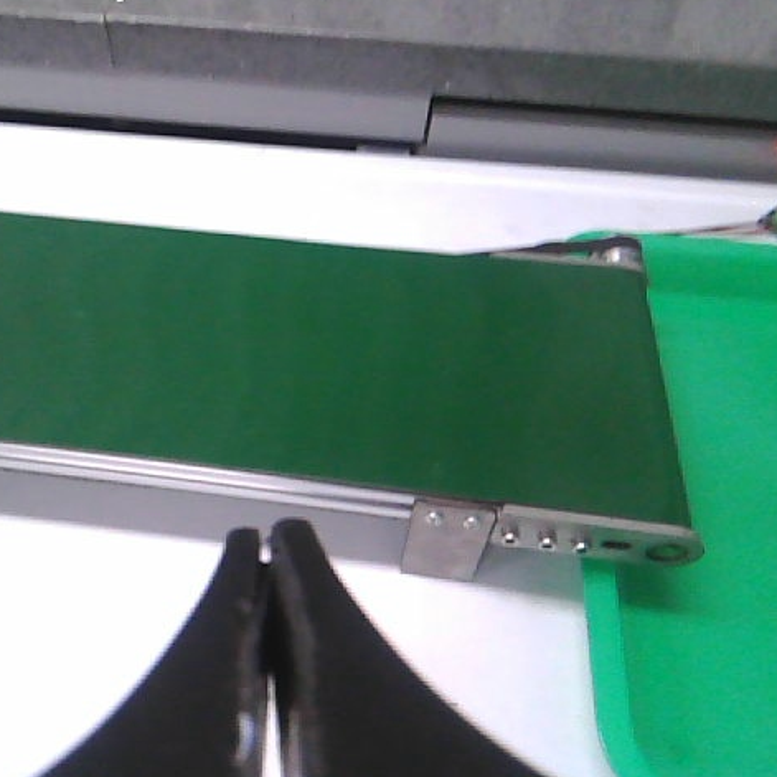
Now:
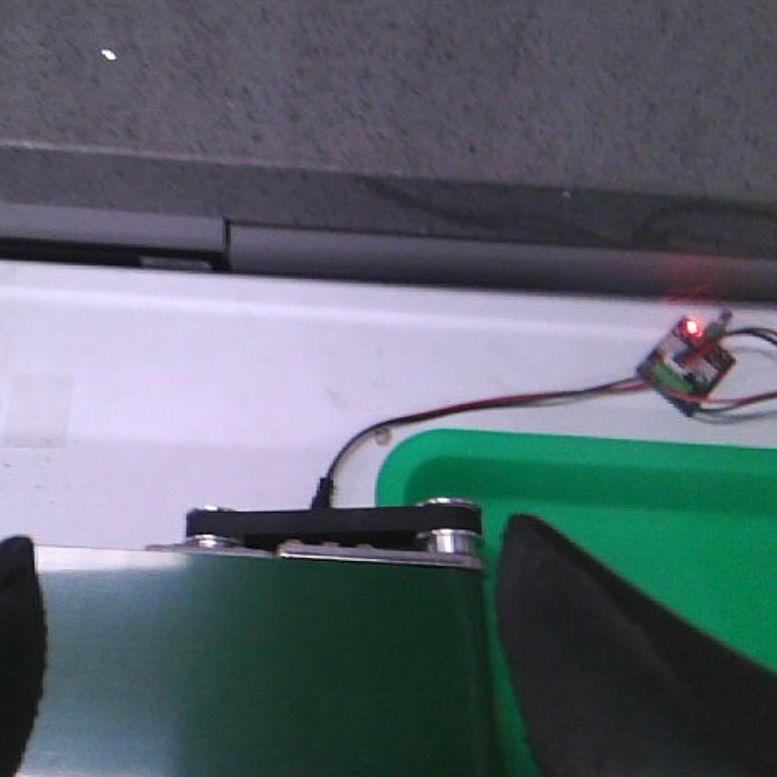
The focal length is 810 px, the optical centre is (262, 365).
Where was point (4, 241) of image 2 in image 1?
[260, 130]
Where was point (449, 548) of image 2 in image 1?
[617, 259]
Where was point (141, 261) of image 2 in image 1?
[357, 147]
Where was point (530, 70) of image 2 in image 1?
out of view
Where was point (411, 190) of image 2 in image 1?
[582, 66]
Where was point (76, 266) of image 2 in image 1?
[312, 149]
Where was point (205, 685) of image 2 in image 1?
[449, 324]
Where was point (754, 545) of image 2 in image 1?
out of view
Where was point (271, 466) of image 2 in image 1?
hidden
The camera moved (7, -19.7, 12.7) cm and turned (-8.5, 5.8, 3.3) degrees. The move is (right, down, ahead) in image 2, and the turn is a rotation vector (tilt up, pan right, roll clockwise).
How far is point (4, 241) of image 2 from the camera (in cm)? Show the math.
In image 1: (260, 130)
Lens distortion: small
Corrected for the turn = (260, 130) rotated by (8.5, -5.8, -3.3) degrees = (157, -6)
Disparity in y = -6 - 241 = -247 px
Pixels from centre = -6 - 365 = -371 px
Depth = (focal length × move down - pixels from centre × move ahead) / disparity = (810 × (-19.7) - (-371) × 12.7) / (-247) = (-15957 - (-4711.7)) / (-247) = -11245.3 / (-247) = 45.5 cm
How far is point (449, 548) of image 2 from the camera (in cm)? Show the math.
In image 1: (617, 259)
Lens distortion: small
Corrected for the turn = (617, 259) rotated by (8.5, -5.8, -3.3) degrees = (523, 122)
Disparity in y = 122 - 548 = -426 px
Pixels from centre = 122 - 365 = -243 px
Depth = (focal length × move down - pixels from centre × move ahead) / disparity = (810 × (-19.7) - (-243) × 12.7) / (-426) = (-15957 - (-3086.1)) / (-426) = -12870.9 / (-426) = 30.2 cm
